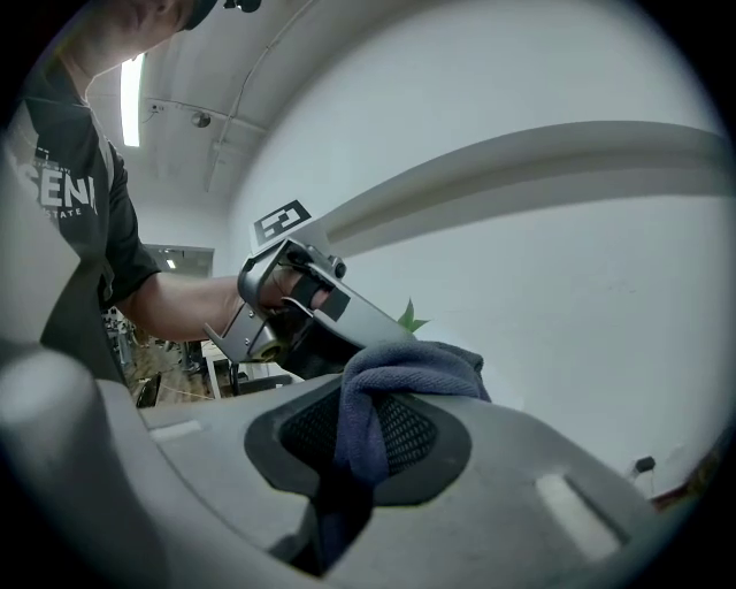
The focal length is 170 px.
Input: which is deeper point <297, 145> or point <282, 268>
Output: Point <297, 145>.
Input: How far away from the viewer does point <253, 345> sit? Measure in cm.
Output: About 12.3 centimetres.
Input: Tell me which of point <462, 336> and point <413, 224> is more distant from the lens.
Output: Point <413, 224>.
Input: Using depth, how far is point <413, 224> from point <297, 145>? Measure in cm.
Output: About 98.0 centimetres.
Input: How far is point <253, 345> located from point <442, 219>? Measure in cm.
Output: About 62.4 centimetres.
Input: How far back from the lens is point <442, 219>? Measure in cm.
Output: About 54.6 centimetres.
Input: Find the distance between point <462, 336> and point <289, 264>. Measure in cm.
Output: About 56.6 centimetres.
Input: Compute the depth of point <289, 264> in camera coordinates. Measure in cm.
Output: About 13.5 centimetres.
